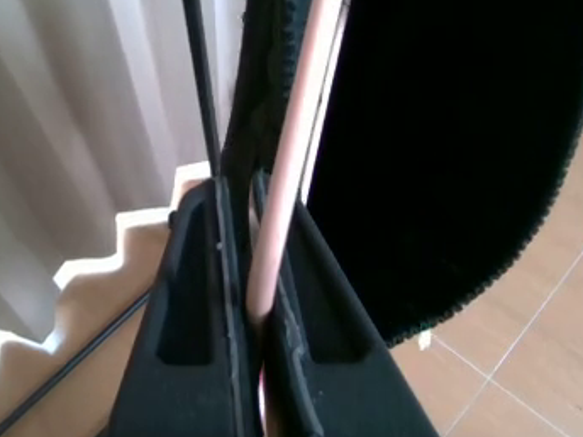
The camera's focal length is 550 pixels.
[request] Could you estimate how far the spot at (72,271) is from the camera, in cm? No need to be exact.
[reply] About 126 centimetres
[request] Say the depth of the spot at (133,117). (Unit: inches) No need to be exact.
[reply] About 43 inches
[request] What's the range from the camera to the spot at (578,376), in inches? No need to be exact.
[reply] About 47 inches
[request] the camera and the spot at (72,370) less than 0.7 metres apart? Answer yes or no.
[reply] No
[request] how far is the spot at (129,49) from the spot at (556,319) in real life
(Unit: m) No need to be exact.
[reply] About 1.02 metres
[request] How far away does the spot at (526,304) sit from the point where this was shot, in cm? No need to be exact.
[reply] About 127 centimetres
